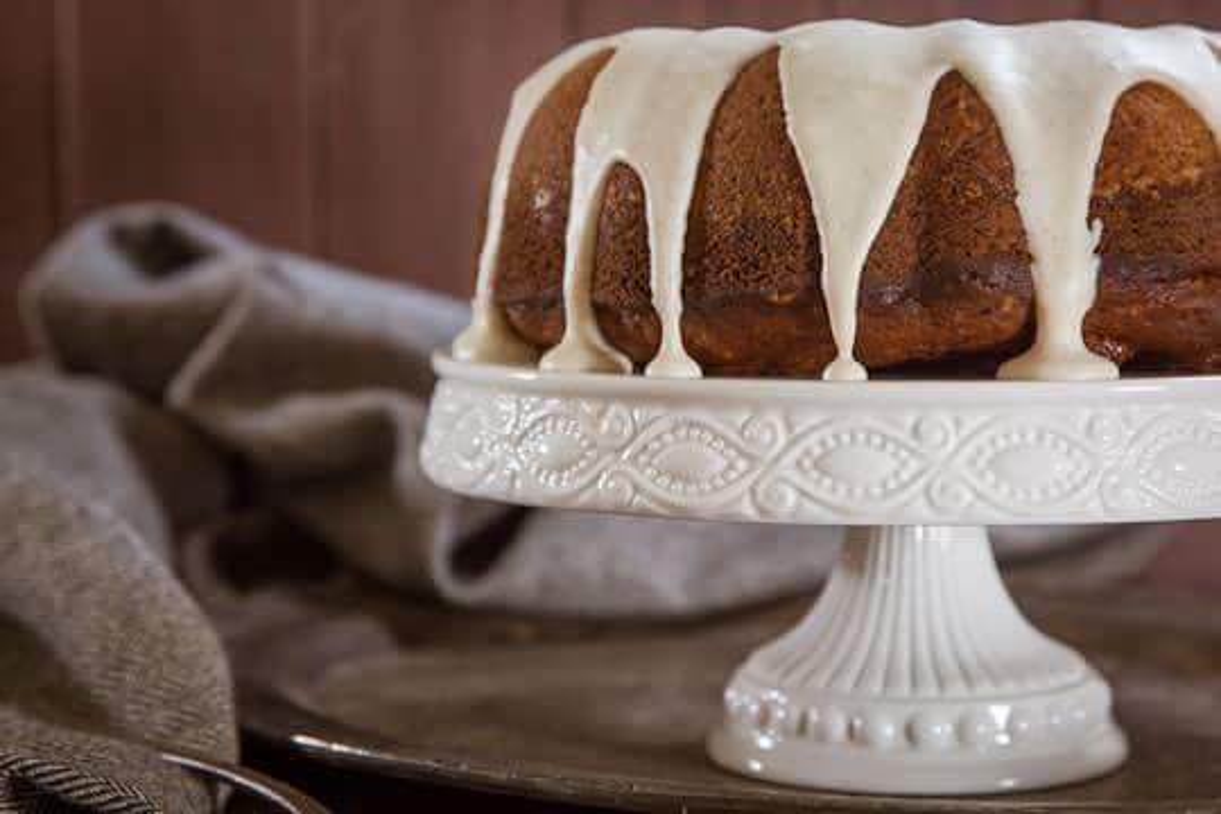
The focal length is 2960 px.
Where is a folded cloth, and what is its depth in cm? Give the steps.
Location: (362, 421)
Endpoints: (50, 252), (763, 598)
Span in the image = √((763 - 50)² + (598 - 252)²) = 793 px
Physical span ≈ 27.5 cm
Distance = focal length × physical span / span in the image = 2960 × 27.5 / 793 = 102.6 cm
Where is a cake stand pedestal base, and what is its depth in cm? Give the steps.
Location: (916, 683)
Endpoints: (735, 674), (1106, 688)
Span in the image = √((1106 - 735)² + (688 - 674)²) = 371 px
Physical span ≈ 9.6 cm
Distance = focal length × physical span / span in the image = 2960 × 9.6 / 371 = 76.6 cm
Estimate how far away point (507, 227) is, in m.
0.762
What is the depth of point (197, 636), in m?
0.770
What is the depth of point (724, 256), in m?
0.708
